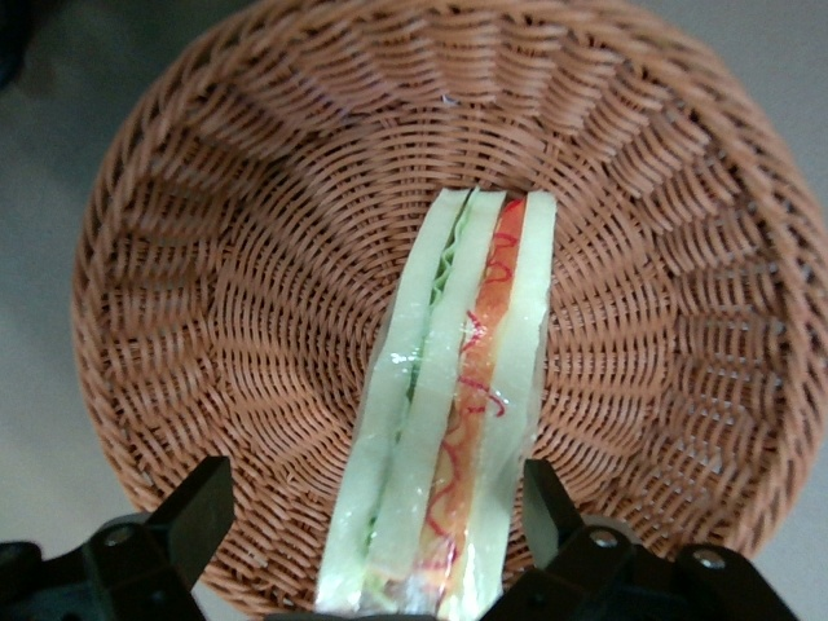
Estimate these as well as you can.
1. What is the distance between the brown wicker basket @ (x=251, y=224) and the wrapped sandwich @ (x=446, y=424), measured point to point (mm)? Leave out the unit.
140
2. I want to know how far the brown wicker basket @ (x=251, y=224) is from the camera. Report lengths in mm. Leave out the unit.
230
